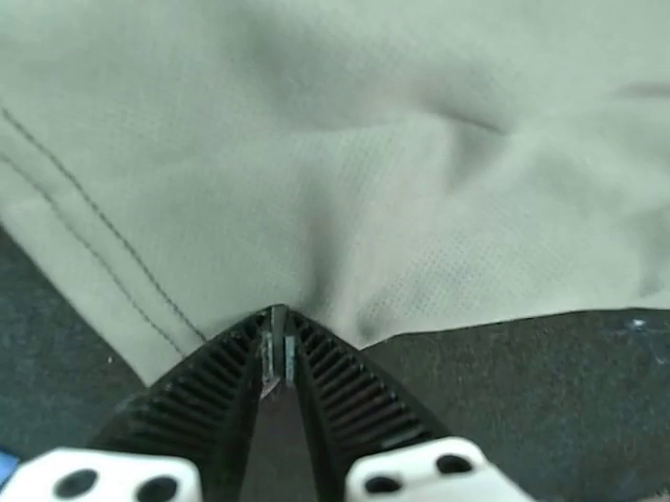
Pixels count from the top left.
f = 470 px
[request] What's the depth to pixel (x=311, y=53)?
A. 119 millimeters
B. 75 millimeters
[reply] A
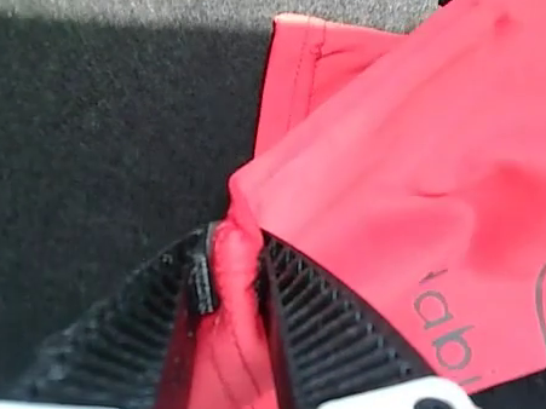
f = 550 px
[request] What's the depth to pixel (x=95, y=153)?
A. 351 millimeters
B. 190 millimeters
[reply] B
